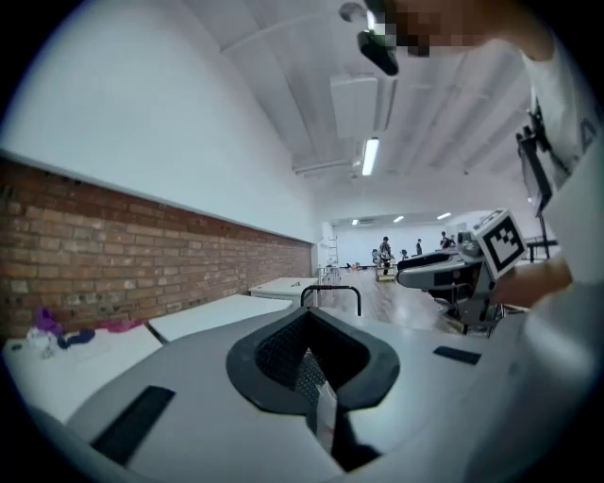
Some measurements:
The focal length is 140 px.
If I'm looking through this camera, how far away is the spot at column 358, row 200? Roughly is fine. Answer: It's roughly 3.93 metres from the lens.
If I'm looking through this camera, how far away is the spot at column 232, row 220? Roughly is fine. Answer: It's roughly 1.13 metres from the lens.
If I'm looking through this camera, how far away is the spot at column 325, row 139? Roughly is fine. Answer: It's roughly 2.42 metres from the lens.
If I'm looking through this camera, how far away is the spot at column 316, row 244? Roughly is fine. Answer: It's roughly 4.20 metres from the lens.
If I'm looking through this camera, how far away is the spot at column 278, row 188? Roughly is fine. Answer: It's roughly 1.99 metres from the lens.
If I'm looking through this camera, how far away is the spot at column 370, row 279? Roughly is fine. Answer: It's roughly 4.86 metres from the lens.
